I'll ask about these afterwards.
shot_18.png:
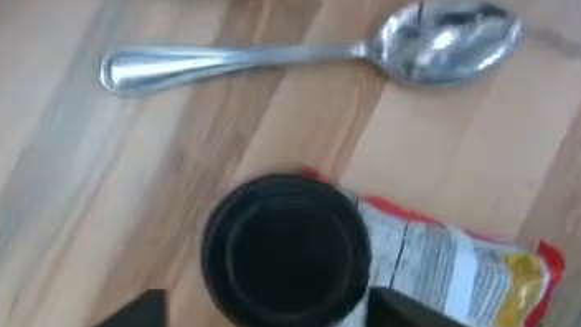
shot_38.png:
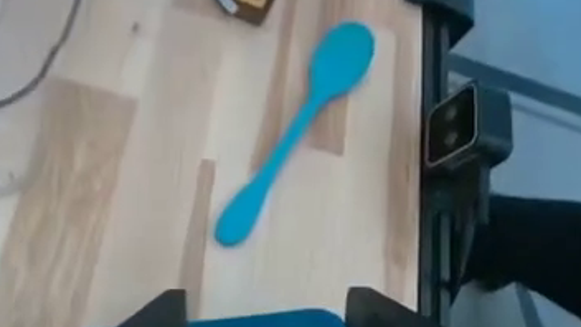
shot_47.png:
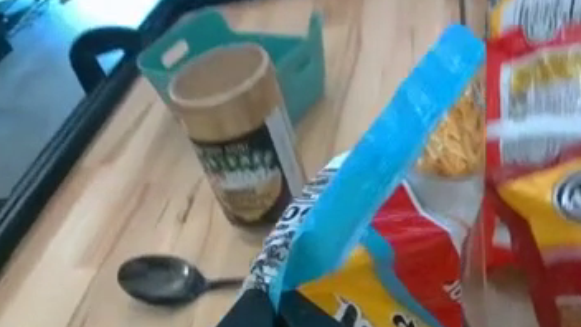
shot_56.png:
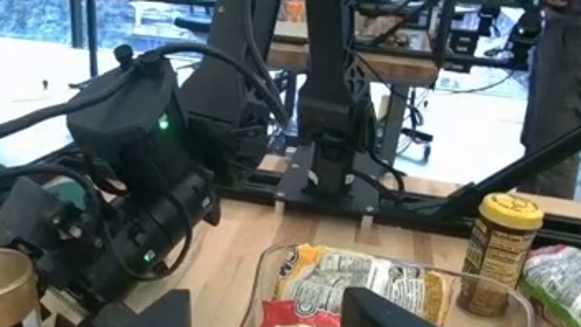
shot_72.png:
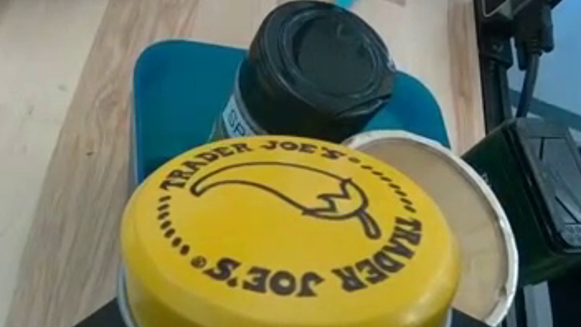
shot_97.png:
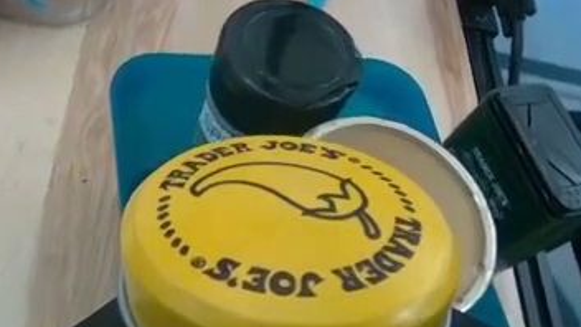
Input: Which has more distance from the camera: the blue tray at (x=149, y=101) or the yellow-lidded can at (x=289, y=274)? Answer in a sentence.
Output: When the yellow-lidded can at (x=289, y=274) and the blue tray at (x=149, y=101) are compared by camera distance, the farther is the blue tray.
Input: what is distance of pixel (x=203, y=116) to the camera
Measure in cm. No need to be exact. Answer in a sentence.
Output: Pixel (x=203, y=116) lies at roughly 18 cm from the camera.
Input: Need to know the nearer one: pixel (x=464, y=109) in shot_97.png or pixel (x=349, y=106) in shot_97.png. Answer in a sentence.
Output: Between pixel (x=464, y=109) in shot_97.png and pixel (x=349, y=106) in shot_97.png, the one that comes first in depth is pixel (x=349, y=106) in shot_97.png.
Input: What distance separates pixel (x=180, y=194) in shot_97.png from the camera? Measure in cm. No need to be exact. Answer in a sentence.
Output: Pixel (x=180, y=194) in shot_97.png appears at a camera distance of 8 cm.
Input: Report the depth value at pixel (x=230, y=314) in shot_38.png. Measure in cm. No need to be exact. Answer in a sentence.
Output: The z-distance from the camera to pixel (x=230, y=314) in shot_38.png is 28 cm.
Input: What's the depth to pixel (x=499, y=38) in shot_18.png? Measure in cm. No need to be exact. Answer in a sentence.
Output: Pixel (x=499, y=38) in shot_18.png sits 25 cm from the camera.
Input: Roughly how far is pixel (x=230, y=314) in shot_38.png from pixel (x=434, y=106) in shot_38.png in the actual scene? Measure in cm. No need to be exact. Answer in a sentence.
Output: The distance separating pixel (x=230, y=314) in shot_38.png and pixel (x=434, y=106) in shot_38.png is roughly 19 cm.
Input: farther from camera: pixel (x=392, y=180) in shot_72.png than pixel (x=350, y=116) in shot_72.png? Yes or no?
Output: No
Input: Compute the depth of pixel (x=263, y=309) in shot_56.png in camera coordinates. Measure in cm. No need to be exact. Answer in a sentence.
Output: The camera sees pixel (x=263, y=309) in shot_56.png at a depth of 35 cm.
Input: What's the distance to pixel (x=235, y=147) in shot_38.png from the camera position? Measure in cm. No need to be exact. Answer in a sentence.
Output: The z-distance from the camera to pixel (x=235, y=147) in shot_38.png is 33 cm.
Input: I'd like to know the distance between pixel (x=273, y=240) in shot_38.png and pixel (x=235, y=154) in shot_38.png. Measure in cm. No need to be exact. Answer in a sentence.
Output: Pixel (x=273, y=240) in shot_38.png and pixel (x=235, y=154) in shot_38.png are 6 cm apart.
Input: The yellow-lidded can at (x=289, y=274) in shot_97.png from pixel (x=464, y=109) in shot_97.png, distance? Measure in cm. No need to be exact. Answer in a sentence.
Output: In the real scene, the yellow-lidded can at (x=289, y=274) in shot_97.png and pixel (x=464, y=109) in shot_97.png are separated by 29 cm, point to point.
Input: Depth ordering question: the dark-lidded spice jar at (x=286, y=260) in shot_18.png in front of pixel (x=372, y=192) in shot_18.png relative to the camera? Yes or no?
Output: Yes
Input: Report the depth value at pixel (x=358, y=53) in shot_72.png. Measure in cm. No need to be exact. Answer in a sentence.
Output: The estimated depth of pixel (x=358, y=53) in shot_72.png from the camera is 17 cm.
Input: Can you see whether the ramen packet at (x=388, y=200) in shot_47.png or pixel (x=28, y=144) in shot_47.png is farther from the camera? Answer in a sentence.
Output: When the ramen packet at (x=388, y=200) in shot_47.png and pixel (x=28, y=144) in shot_47.png are compared by camera distance, the farther is pixel (x=28, y=144) in shot_47.png.
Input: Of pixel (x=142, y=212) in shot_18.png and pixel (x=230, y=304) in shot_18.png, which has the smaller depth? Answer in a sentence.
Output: Between pixel (x=142, y=212) in shot_18.png and pixel (x=230, y=304) in shot_18.png, the one that comes first in depth is pixel (x=230, y=304) in shot_18.png.
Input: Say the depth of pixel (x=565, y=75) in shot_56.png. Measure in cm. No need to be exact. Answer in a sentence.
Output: The camera sees pixel (x=565, y=75) in shot_56.png at a depth of 179 cm.
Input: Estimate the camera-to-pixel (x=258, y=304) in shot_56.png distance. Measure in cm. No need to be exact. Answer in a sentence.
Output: From the lens, pixel (x=258, y=304) in shot_56.png is about 35 cm away.
